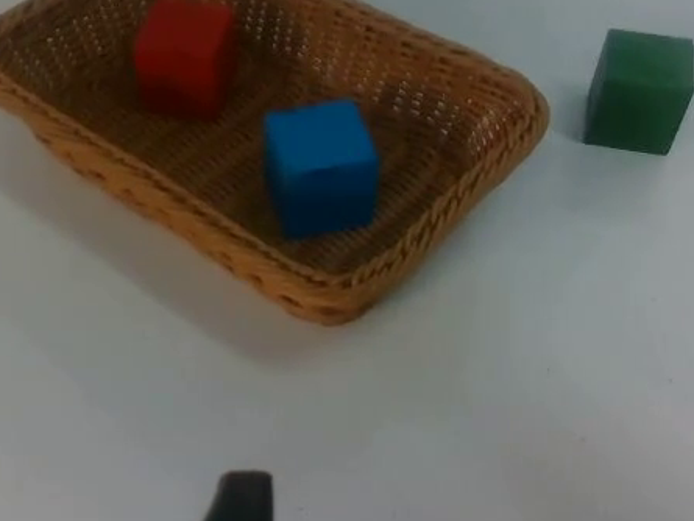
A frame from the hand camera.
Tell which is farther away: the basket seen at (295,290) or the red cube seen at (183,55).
That would be the red cube.
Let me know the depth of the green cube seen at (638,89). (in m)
Roughly 0.544 metres.
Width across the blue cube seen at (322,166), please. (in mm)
I'd put it at 62 millimetres.
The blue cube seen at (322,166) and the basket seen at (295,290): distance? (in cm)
Roughly 7.9 centimetres in a straight line.
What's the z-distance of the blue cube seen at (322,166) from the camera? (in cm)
The blue cube seen at (322,166) sits about 48.6 centimetres away.
